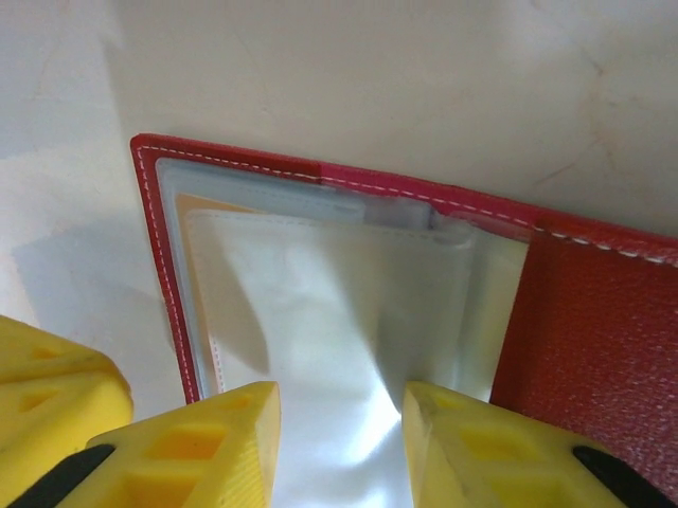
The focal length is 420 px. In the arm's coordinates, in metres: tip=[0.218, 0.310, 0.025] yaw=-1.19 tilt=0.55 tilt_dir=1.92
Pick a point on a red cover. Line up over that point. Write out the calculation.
Red cover: at (593, 350)
Going straight down, the gripper lands at: (359, 382)
Offset right in the picture ≈ 0.043 m
Offset up in the picture ≈ 0.028 m
Picture right, in the arm's axes = (cos(yaw), sin(yaw)) = (cos(-1.19), sin(-1.19)) = (0.372, -0.928)
Picture up, in the arm's axes = (-sin(yaw), cos(yaw)) = (0.928, 0.372)
Move = offset right × picture right + offset up × picture up = 0.043 × (0.372, -0.928) + 0.028 × (0.928, 0.372) = (0.042, -0.029) m
Goal = tip + move = (0.218, 0.310) + (0.042, -0.029) = (0.260, 0.281) m
Distance to move = √(0.042² + (-0.029)²) = 0.051 m
Lined up to begin with (within 0.02 m)? 0.051 ≥ 0.02, so no
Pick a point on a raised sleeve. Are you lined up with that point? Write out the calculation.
Raised sleeve: at (339, 307)
Going straight down, the gripper lands at: (359, 382)
Offset right in the picture ≈ -0.005 m
Offset up in the picture ≈ 0.020 m
Picture right, in the arm's axes = (cos(yaw), sin(yaw)) = (cos(-1.19), sin(-1.19)) = (0.372, -0.928)
Picture up, in the arm's axes = (-sin(yaw), cos(yaw)) = (0.928, 0.372)
Move = offset right × picture right + offset up × picture up = -0.005 × (0.372, -0.928) + 0.020 × (0.928, 0.372) = (0.017, 0.012) m
Goal = tip + move = (0.218, 0.310) + (0.017, 0.012) = (0.235, 0.322) m
Distance to move = √(0.017² + 0.012²) = 0.021 m
Lined up (within 0.02 m)? 0.021 ≥ 0.02, so no
